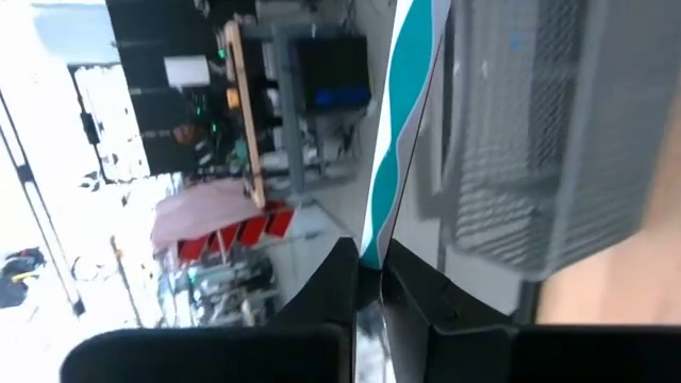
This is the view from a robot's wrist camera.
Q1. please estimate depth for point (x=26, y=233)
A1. 109.0 inches

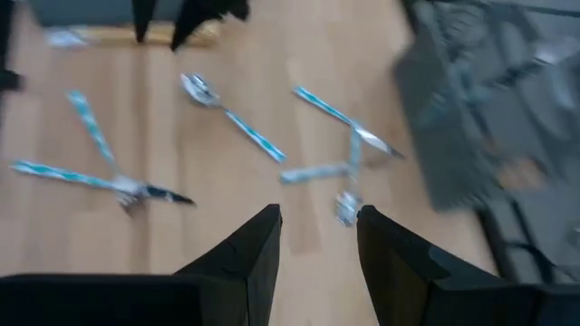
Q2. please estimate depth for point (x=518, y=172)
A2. 14.0 inches

